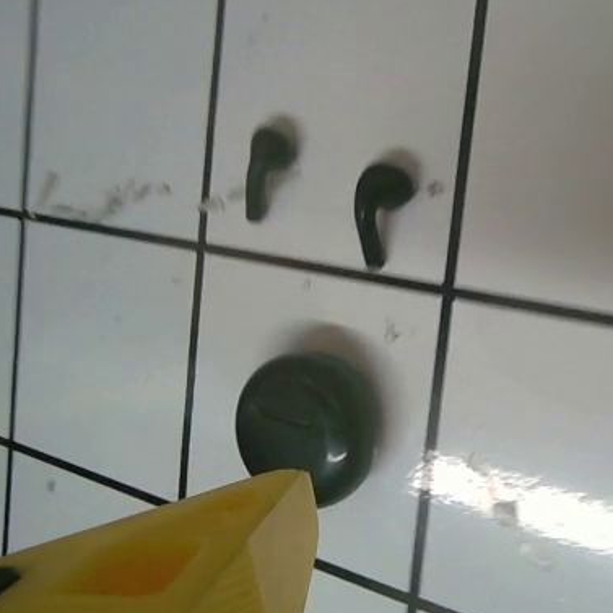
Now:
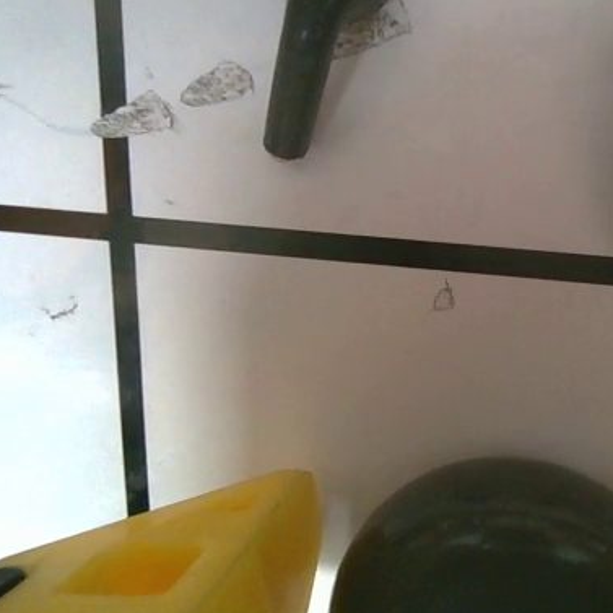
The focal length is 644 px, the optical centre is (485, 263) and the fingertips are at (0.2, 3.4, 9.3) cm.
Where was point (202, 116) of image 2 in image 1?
[232, 204]
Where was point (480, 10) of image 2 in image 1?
[324, 168]
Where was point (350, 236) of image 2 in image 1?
[275, 255]
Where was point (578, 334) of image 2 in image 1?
[353, 303]
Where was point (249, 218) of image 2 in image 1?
[243, 246]
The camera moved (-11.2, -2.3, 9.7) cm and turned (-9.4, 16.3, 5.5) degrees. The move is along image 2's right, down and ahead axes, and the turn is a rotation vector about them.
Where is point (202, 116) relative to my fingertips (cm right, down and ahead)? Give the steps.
Match in image 1: (232, 204)
Lens distortion: small
Corrected for the turn = (232, 204) rotated by (9.4, -16.3, -5.5) degrees = (-37, 114)
Disparity in x = -37 − 202 = -239 px
Pixels from centre = -37 − 485 = -522 px
Depth = (focal length × move right − pixels from centre × move ahead) / disparity = (644 × (-11.2) − (-522) × 9.7) / (-239) = (-7212.8 − (-5063.4)) / (-239) = -2149.4 / (-239) = 9.0 cm
Right of the camera = (x − centre x) × depth / focal length = (202 − 485) × 9.0 / 644 = -4.0 cm
Down from the camera = (y − centre y) × depth / focal length = (116 − 263) × 9.0 / 644 = -2.1 cm
Offset = (right, down, depth) − fingertips = (-4.0, -2.1, 9.0) − (0.2, 3.4, 9.3) = (-4.2, -5.5, -0.3) cm
Would the fingertips close on that exact spot? no
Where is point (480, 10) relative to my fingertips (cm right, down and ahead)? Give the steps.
Match in image 1: (324, 168)
Lens distortion: small
Corrected for the turn = (324, 168) rotated by (9.4, -16.3, -5.5) degrees = (80, 65)
Disparity in x = 80 − 480 = -400 px
Pixels from centre = 80 − 485 = -405 px
Depth = (focal length × move right − pixels from centre × move ahead) / disparity = (644 × (-11.2) − (-405) × 9.7) / (-400) = (-7212.8 − (-3928.5)) / (-400) = -3284.3 / (-400) = 8.2 cm
Right of the camera = (x − centre x) × depth / focal length = (480 − 485) × 8.2 / 644 = -0.1 cm
Down from the camera = (y − centre y) × depth / focal length = (10 − 263) × 8.2 / 644 = -3.2 cm
Offset = (right, down, depth) − fingertips = (-0.1, -3.2, 8.2) − (0.2, 3.4, 9.3) = (-0.3, -6.6, -1.1) cm
Would the fingertips close on that exact spot? no
